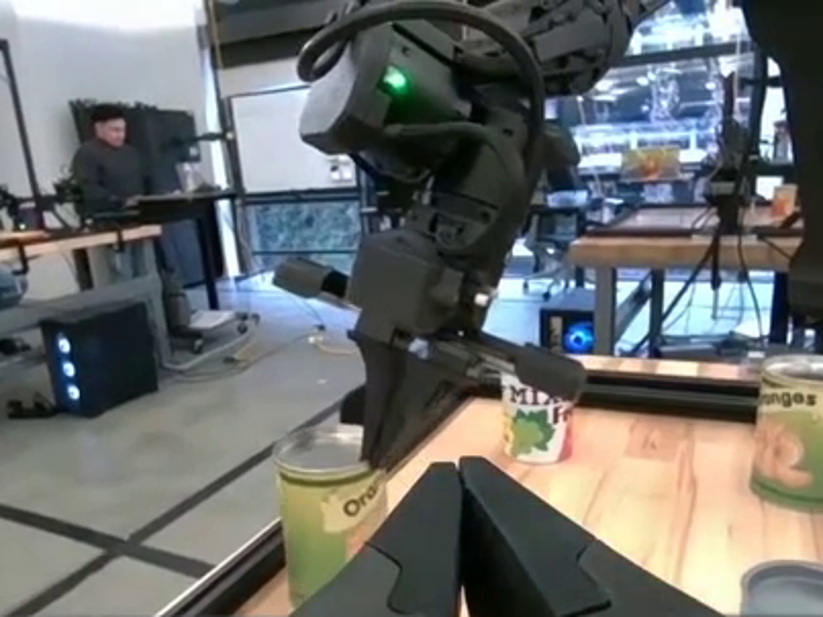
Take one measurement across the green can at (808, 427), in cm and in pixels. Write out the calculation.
True size ≈ 11.4 cm
Opposite edges: (798, 509), (818, 355)
Size in the image = √((818 − 798)² + (509 − 355)²) = 155 px
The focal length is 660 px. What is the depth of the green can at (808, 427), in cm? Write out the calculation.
Distance from the camera = focal length × true size / size in the image = 660 × 11.4 / 155 = 48.5 cm
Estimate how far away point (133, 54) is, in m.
5.06
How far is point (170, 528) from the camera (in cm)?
224.3
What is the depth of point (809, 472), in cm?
47.3
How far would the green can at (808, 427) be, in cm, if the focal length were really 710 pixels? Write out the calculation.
Distance from the camera = focal length × true size / size in the image = 710 × 11.4 / 155 = 52.2 cm
